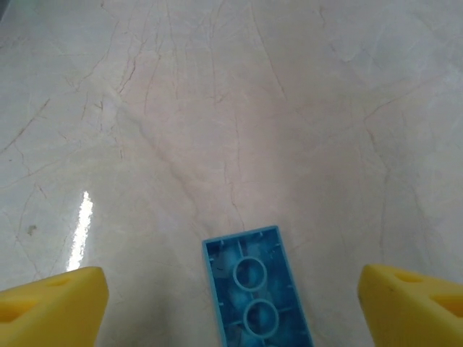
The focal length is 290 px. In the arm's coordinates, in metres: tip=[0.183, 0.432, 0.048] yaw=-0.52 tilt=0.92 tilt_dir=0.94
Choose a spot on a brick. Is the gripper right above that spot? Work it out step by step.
Brick: at (256, 288)
Going straight down, the gripper lands at: (224, 286)
Gap right in the picture ≈ 0.012 m
Gap up in the picture ≈ -0.001 m
Picture right, in the arm's axes = (cos(yaw), sin(yaw)) = (cos(-0.52), sin(-0.52)) = (0.868, -0.497)
Picture up, in the arm's axes = (-sin(yaw), cos(yaw)) = (0.497, 0.868)
Move = gap right × picture right + gap up × picture up = 0.012 × (0.868, -0.497) + (-0.001) × (0.497, 0.868) = (0.010, -0.007) m
New position = tip + move = (0.183, 0.432) + (0.010, -0.007) = (0.193, 0.425) m
Distance to move = √(0.010² + (-0.007)²) = 0.012 m
Lined up (within 0.02 m)? 0.012 < 0.02, so yes
